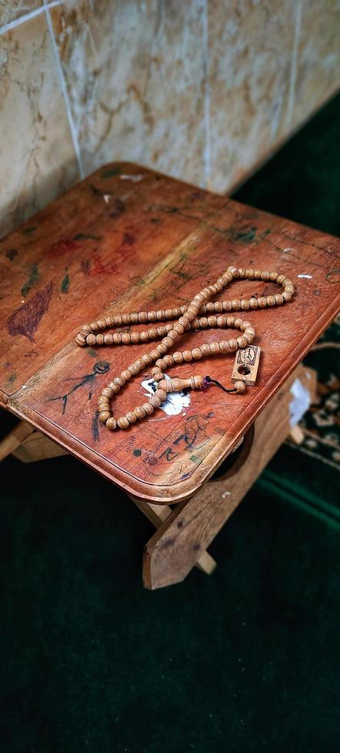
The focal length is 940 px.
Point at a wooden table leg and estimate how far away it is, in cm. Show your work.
Pixel: (218, 496)
Edges: (146, 587), (312, 372)
Size in the image = √((312 − 146)² + (587 − 372)²) = 272 px
Physical size ≈ 28.0 cm
Distance from the camera = focal length × physical size / size in the image = 940 × 28.0 / 272 = 96.8 cm
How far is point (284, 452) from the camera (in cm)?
110.1
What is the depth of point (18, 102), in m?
0.932
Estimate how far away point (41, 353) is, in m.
0.818
